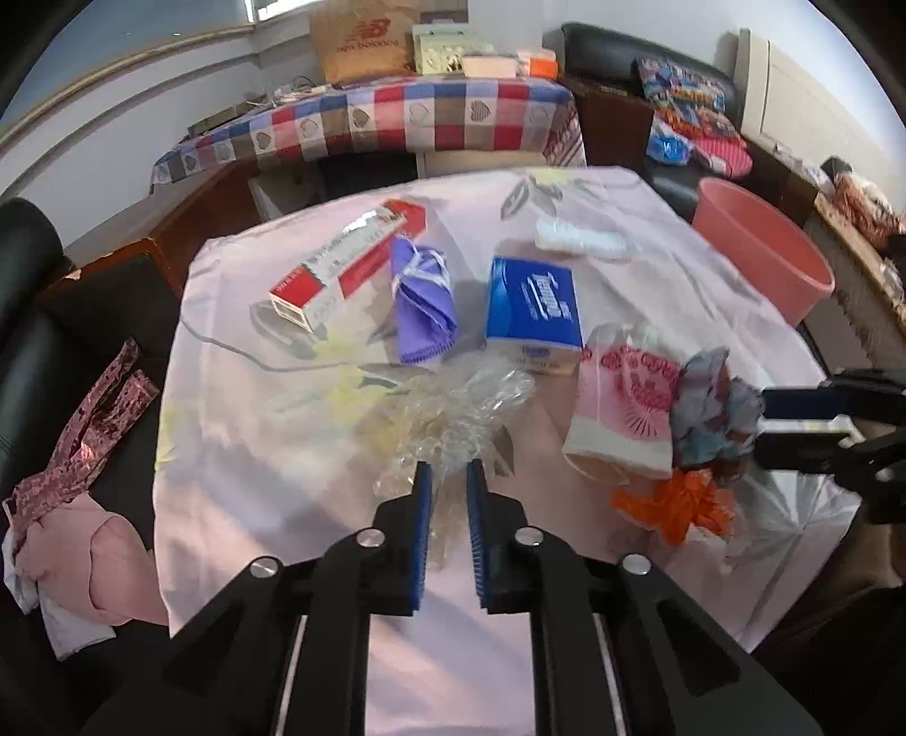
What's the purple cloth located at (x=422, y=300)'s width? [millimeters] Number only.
36
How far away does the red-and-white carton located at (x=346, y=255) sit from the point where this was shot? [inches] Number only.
9.0
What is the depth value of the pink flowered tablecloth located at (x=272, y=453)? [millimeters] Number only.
173
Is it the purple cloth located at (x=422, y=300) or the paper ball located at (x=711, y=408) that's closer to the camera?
paper ball
